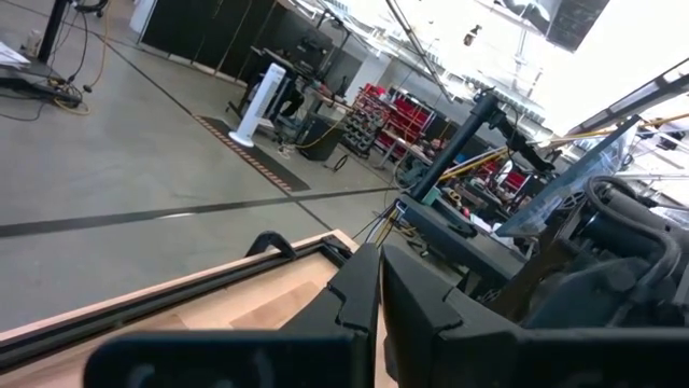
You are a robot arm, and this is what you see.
Query: Looking at this photo, what's the depth of the spot at pixel (102, 135), in m? Tell me briefly.
Result: 2.37 meters or so.
Query: Depth of the spot at pixel (307, 84) from the viewer, in m? Tell me briefly.
Result: 4.17 meters from the camera.
Query: Tell me how far into the scene the spot at pixel (565, 127) sits, measured from the camera. (Unit: m) Answer in a sentence.
Result: The camera is 4.89 meters from the spot at pixel (565, 127).
Query: i need the depth for the spot at pixel (30, 306)
(Unit: m) Tell me briefly.
Result: About 1.17 meters from the camera.
Query: Give the depth of the spot at pixel (640, 45) relative to the camera. (Unit: m) Tell me briefly.
Result: 3.30 meters, roughly.
Query: So how far away from us is the spot at pixel (241, 78) in this picture, in m? Tell me briefly.
Result: Somewhere near 5.43 meters.
